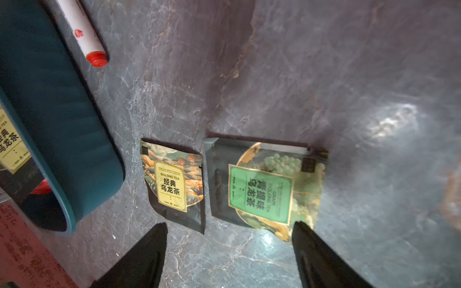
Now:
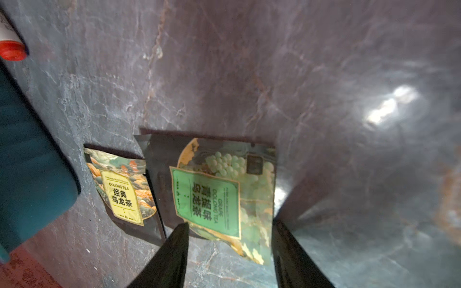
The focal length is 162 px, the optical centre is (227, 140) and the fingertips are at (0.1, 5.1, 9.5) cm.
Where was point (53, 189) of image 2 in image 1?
[109, 175]
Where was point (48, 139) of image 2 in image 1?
[106, 132]
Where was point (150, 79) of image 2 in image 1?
[222, 92]
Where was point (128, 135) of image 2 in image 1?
[189, 134]
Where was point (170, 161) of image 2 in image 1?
[230, 160]
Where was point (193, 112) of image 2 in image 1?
[255, 120]
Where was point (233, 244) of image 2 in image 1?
[279, 230]
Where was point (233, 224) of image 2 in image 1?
[283, 213]
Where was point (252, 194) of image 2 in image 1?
[304, 187]
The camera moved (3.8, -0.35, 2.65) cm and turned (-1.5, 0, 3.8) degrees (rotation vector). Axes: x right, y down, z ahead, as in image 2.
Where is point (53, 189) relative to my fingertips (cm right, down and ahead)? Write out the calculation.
In image 1: (109, 175)
Lens distortion: small
With the camera's turn undone = (109, 175) rotated by (1.5, 0, -3.8) degrees = (112, 178)
Disparity in x = 112 - 53 = 59 px
Pixels from centre = 112 - 227 = -115 px
Depth = (focal length * move right - pixels from centre * move ahead) / disparity = (162 * 3.8 - (-115) * 2.65) / 59 = (615.6 - (-304.75)) / 59 = 920.35 / 59 = 15.6 cm
Right of the camera: about -16.8 cm
Down from the camera: about 4.4 cm
Offset = (right, down, depth) - fingertips = (-16.8, 4.4, 15.6) - (0.1, 5.1, 9.5) = (-16.9, -0.7, 6.1) cm
Between the fingers? no
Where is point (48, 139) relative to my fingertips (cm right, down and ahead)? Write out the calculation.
In image 1: (106, 132)
Lens distortion: small
With the camera's turn undone = (106, 132) rotated by (1.5, 0, -3.8) degrees = (105, 136)
Disparity in x = 105 - 48 = 57 px
Pixels from centre = 105 - 227 = -122 px
Depth = (focal length * move right - pixels from centre * move ahead) / disparity = (162 * 3.8 - (-122) * 2.65) / 57 = (615.6 - (-323.3)) / 57 = 938.9 / 57 = 16.5 cm
Right of the camera = (x - centre x) * depth / focal length = (48 - 227) * 16.5 / 162 = -18.2 cm
Down from the camera = (y - centre y) * depth / focal length = (139 - 140) * 16.5 / 162 = -0.1 cm
Offset = (right, down, depth) - fingertips = (-18.2, -0.1, 16.5) - (0.1, 5.1, 9.5) = (-18.3, -5.2, 7.0) cm
Between the fingers? no
